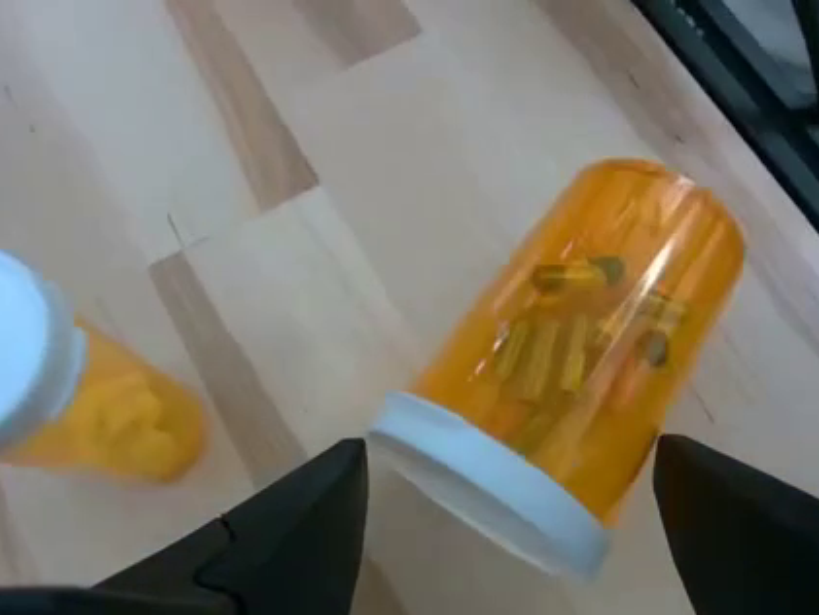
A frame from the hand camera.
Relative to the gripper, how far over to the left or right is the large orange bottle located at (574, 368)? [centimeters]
My estimate is 0.9cm to the right.
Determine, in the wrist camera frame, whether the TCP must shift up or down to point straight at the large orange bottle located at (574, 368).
Up, toward the large orange bottle located at (574, 368).
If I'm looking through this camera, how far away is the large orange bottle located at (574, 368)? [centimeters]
Somewhere near 10.0cm.
